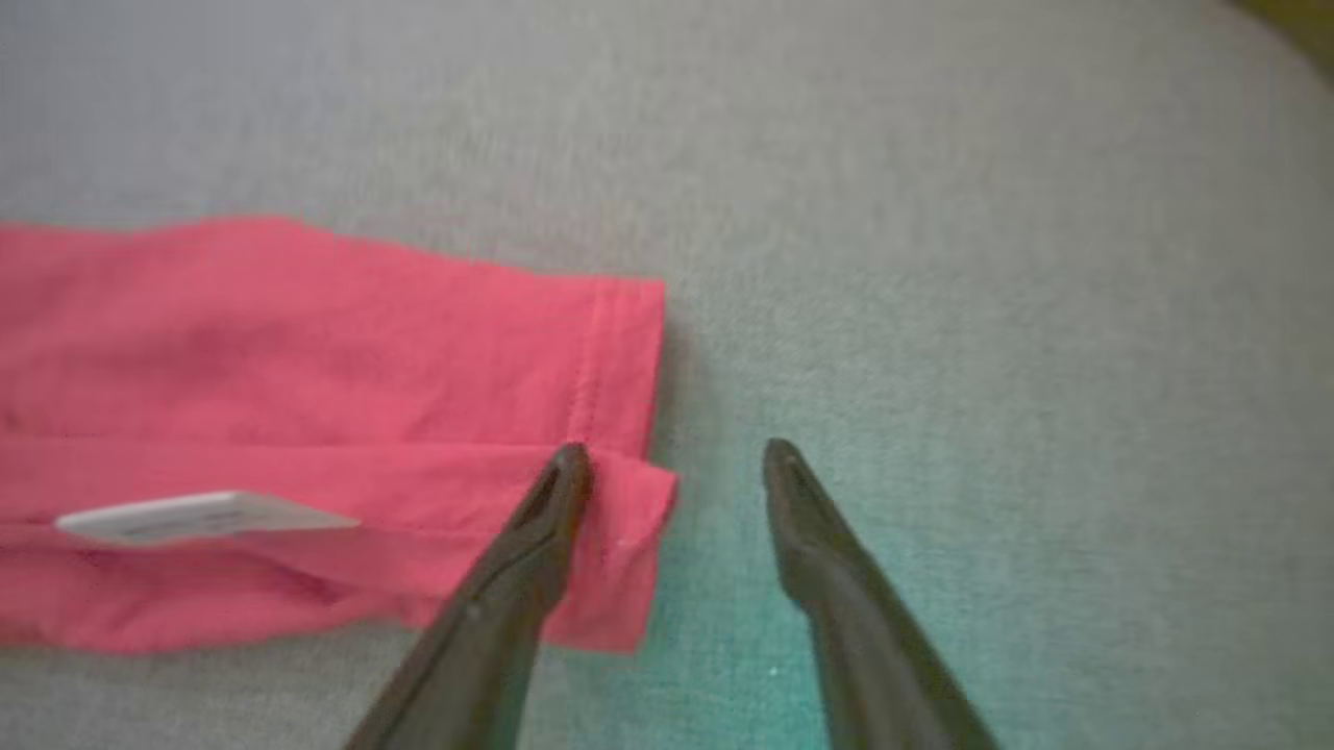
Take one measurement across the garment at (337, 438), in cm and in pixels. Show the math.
Actual size ≈ 9.8 cm
Endpoints: (337, 235), (337, 624)
Size in pixels = 624 − 235 = 389 px
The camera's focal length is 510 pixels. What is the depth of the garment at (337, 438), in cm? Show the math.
Depth = focal length × actual size / size in pixels = 510 × 9.8 / 389 = 12.8 cm
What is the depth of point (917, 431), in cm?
13.4
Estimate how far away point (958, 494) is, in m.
0.129
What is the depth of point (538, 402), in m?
0.121
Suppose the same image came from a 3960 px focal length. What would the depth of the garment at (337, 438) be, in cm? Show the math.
Depth = focal length × actual size / size in pixels = 3960 × 9.8 / 389 = 99.8 cm
